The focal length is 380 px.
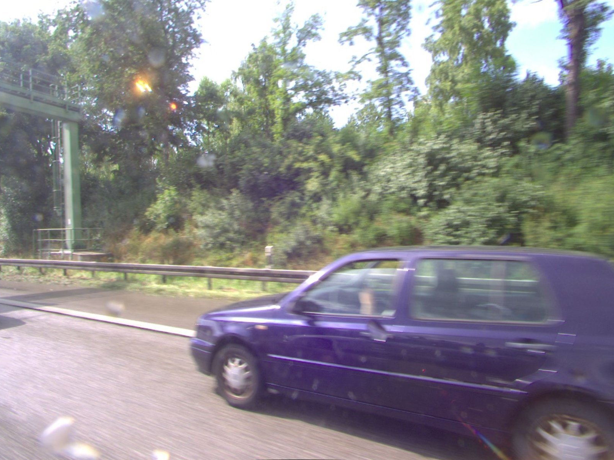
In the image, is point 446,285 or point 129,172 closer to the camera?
point 446,285

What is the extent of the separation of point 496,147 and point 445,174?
8.59 ft

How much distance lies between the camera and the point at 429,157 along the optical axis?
12211mm

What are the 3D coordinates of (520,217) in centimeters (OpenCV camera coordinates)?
(591, -32, 1060)

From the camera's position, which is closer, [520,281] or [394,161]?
[520,281]

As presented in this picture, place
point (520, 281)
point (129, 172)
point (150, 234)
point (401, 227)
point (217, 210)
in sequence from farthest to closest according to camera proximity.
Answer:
point (129, 172) > point (150, 234) > point (217, 210) > point (401, 227) > point (520, 281)

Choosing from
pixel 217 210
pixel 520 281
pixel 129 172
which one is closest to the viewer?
pixel 520 281

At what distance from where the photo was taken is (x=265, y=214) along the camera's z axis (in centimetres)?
1572

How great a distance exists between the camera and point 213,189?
19.8 metres

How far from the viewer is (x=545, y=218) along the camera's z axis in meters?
10.2

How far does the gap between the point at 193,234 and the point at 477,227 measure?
38.3ft

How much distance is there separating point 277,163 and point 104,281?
27.4 feet

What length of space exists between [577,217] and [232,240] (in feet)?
36.4

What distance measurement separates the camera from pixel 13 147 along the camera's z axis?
2466cm

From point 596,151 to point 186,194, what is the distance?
16903mm

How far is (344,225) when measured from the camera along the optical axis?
13359 mm

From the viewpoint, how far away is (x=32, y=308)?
824cm

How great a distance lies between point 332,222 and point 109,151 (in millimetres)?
21798

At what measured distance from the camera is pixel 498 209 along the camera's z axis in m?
10.3

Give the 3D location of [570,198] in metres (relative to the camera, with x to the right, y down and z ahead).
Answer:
(6.80, -0.78, 9.93)

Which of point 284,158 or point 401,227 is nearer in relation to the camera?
point 401,227

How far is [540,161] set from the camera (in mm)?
12171

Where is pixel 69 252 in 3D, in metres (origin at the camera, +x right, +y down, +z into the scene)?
(-11.13, 1.02, 17.37)
